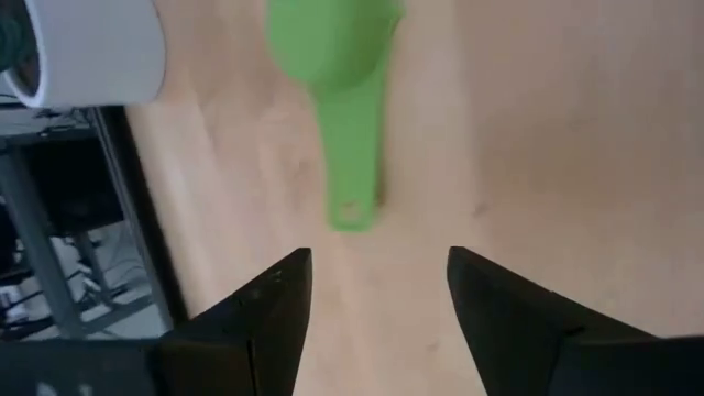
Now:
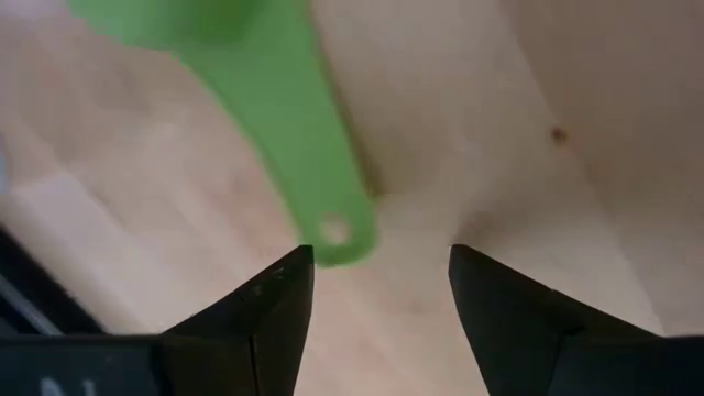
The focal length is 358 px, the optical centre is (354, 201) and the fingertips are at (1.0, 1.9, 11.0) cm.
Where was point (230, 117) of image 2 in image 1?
[316, 127]
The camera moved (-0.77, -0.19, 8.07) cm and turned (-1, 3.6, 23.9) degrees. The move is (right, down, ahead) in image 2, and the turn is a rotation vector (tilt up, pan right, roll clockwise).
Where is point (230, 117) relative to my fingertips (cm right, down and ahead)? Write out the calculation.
In image 1: (316, 127)
Lens distortion: small
With the camera's turn undone = (316, 127) rotated by (1, -3.6, -23.9) degrees = (265, 147)
Disparity in x = 265 - 230 = 35 px
Pixels from centre = 265 - 354 = -89 px
Depth = (focal length · move right - pixels from centre · move ahead) / disparity = (358 · (-0.77) - (-89) · 8.07) / 35 = (-275.66 - (-718.23)) / 35 = 442.57 / 35 = 12.6 cm
Right of the camera = (x - centre x) · depth / focal length = (230 - 354) · 12.6 / 358 = -4.4 cm
Down from the camera = (y - centre y) · depth / focal length = (117 - 201) · 12.6 / 358 = -3.0 cm
Offset = (right, down, depth) - fingertips = (-4.4, -3.0, 12.6) - (1.0, 1.9, 11.0) = (-5.4, -4.9, 1.6) cm
Between the fingers? no
